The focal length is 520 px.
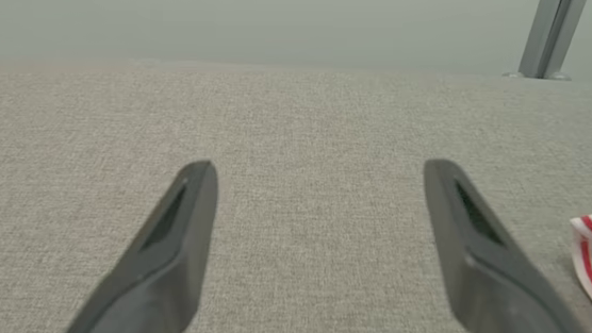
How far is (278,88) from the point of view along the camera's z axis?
392 millimetres

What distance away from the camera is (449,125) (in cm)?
34.5

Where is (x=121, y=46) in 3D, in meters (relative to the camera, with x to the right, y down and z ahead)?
(-0.242, -0.170, 0.737)

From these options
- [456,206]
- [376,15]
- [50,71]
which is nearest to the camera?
[456,206]

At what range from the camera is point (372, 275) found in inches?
9.24

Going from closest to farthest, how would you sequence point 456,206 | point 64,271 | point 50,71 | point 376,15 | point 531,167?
point 456,206
point 64,271
point 531,167
point 50,71
point 376,15

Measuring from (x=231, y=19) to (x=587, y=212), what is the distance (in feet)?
1.802

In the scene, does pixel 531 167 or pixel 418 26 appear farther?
pixel 418 26

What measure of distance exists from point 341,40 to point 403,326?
55.8cm

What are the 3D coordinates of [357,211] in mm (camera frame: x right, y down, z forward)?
(32, 23, 269)

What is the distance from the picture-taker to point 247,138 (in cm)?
32.4

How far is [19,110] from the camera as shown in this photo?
35.7 centimetres

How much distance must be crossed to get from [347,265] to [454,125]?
0.504 ft

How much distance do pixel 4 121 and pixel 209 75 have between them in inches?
5.67

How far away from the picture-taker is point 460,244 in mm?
80

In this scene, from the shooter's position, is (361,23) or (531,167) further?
(361,23)

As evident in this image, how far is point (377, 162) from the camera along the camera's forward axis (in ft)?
0.998

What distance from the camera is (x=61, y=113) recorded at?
35.1 centimetres

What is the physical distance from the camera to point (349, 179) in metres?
0.291

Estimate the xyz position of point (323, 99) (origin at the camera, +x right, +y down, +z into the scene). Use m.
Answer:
(0.021, -0.050, 0.376)

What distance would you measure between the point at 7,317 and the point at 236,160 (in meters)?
0.135

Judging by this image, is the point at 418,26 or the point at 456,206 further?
the point at 418,26

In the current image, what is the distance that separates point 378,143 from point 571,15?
52.8 centimetres
